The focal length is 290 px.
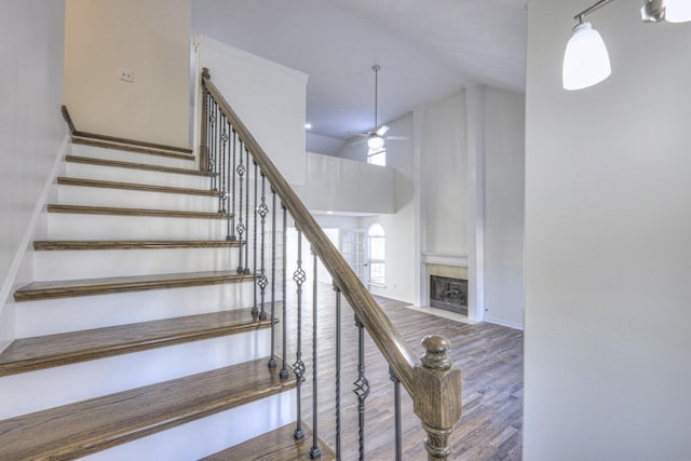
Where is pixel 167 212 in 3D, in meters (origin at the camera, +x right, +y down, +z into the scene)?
(-1.17, -0.12, 1.95)

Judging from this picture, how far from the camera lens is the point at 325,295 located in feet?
25.3

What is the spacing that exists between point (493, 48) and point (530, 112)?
6.95 feet

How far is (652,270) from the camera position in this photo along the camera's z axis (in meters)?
1.56

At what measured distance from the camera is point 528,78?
2.03 m

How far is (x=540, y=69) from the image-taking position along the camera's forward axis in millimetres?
1973

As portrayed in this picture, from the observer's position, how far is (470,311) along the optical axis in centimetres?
570

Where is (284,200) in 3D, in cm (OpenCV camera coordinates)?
(-27, -14, 133)

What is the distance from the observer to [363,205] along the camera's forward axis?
6562 mm

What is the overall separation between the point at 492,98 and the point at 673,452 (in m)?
5.60

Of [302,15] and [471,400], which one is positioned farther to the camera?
[302,15]

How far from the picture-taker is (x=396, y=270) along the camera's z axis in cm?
743

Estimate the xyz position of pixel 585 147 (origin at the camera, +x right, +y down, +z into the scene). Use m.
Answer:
(1.46, -0.51, 1.80)

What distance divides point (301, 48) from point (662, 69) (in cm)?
473

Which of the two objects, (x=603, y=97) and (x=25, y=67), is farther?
(x=603, y=97)

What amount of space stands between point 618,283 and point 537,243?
0.46m

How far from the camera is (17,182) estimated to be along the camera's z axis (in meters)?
1.28

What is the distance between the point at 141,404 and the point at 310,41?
525 centimetres

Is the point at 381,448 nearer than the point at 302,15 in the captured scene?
Yes

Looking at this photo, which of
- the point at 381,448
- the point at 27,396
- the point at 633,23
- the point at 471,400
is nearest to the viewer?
the point at 27,396

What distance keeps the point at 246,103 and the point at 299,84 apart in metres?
0.73

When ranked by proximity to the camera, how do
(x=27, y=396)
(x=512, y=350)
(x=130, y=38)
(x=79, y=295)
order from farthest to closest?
(x=512, y=350) > (x=130, y=38) > (x=79, y=295) > (x=27, y=396)

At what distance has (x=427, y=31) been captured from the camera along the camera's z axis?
380 cm
